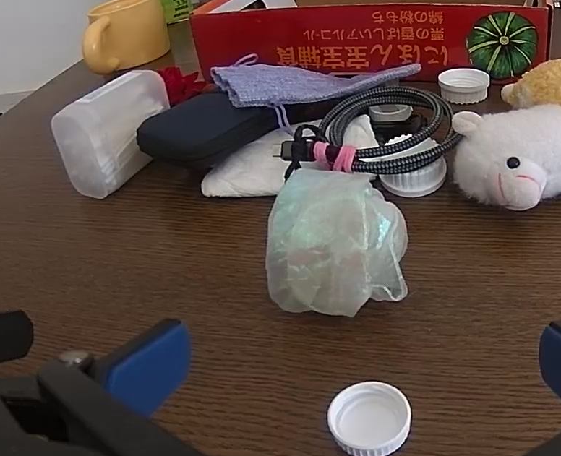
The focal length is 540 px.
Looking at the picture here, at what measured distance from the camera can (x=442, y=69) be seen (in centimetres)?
42.4

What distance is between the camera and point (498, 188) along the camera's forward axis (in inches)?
10.24

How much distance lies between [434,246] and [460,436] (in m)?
0.113

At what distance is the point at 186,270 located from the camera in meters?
0.290

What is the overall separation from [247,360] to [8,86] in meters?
1.269

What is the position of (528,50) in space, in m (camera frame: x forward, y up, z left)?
(0.382, 0.143, -0.196)

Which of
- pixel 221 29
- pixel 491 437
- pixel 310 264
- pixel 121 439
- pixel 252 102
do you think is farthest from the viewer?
pixel 221 29

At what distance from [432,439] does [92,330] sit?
0.575 feet

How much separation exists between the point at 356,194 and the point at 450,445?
10.5 cm

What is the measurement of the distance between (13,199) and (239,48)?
0.245m

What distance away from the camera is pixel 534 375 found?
0.193m

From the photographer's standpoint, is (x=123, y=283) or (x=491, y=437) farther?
(x=123, y=283)

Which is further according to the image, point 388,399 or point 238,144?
point 238,144

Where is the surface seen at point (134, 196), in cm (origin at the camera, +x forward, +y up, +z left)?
(36.6, 2.1, 10.2)

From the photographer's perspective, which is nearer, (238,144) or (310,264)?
(310,264)

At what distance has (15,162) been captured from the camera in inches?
18.26

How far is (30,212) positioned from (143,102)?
121mm

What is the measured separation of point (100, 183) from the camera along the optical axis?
1.180 ft

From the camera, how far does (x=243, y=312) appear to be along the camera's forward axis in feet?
0.845

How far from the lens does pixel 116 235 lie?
33.2 cm

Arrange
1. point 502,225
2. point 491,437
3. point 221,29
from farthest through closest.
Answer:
point 221,29, point 502,225, point 491,437

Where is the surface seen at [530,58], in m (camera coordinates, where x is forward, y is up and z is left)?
(0.387, 0.138, -0.200)

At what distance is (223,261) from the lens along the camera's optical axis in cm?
29.1
